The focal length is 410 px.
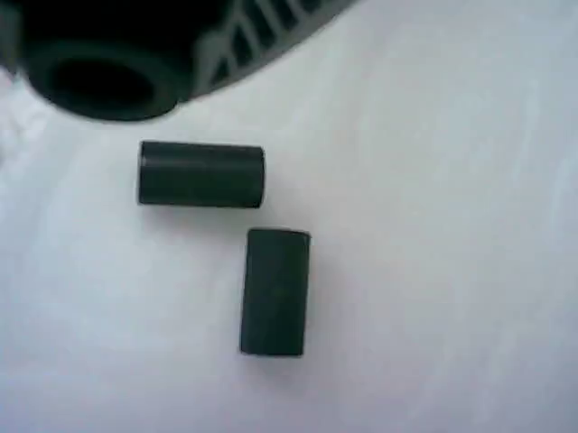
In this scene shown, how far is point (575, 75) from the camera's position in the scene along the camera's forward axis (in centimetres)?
25.9

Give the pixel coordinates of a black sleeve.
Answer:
(100, 85)
